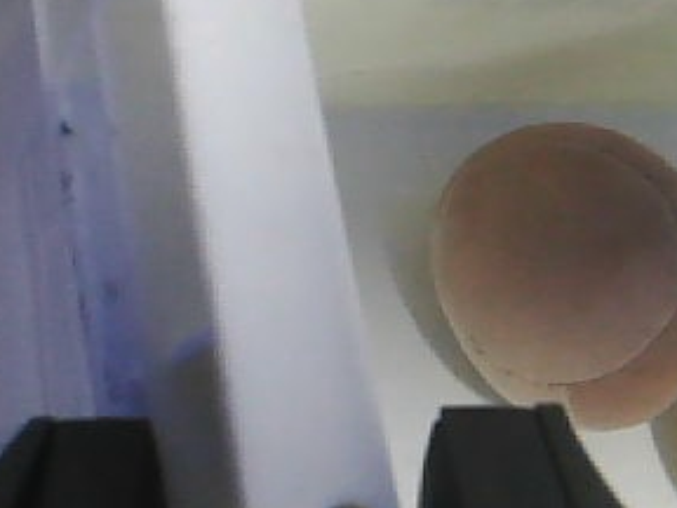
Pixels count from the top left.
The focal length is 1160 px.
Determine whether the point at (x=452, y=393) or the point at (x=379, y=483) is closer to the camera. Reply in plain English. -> Between the point at (x=452, y=393) and the point at (x=379, y=483), the one that comes first in depth is the point at (x=379, y=483).
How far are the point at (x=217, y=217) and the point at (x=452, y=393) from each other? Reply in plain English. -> Straight-line distance, the point at (x=217, y=217) to the point at (x=452, y=393): 265 mm.
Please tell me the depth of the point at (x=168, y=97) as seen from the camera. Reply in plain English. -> The range from the camera to the point at (x=168, y=97) is 102 mm.
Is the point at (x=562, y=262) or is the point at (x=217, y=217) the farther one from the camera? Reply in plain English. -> Comparing how far the point at (x=562, y=262) and the point at (x=217, y=217) are from the camera, the farther is the point at (x=562, y=262).
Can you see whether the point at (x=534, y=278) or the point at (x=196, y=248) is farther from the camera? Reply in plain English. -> Given the point at (x=534, y=278) and the point at (x=196, y=248), the farther one from the lens is the point at (x=534, y=278).
